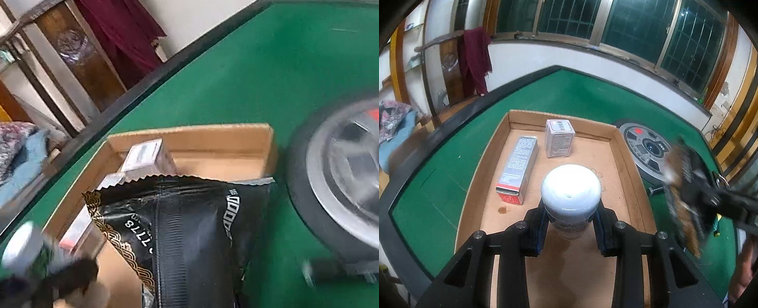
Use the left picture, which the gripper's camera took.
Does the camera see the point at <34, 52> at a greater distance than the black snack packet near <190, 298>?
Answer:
yes
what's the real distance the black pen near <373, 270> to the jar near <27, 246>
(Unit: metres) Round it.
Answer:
approx. 0.21 metres
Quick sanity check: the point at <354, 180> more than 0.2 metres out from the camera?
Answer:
yes
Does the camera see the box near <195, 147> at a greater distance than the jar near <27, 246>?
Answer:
yes
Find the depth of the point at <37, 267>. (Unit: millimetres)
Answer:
approx. 175 millimetres
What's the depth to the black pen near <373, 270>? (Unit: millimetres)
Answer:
approx. 160 millimetres
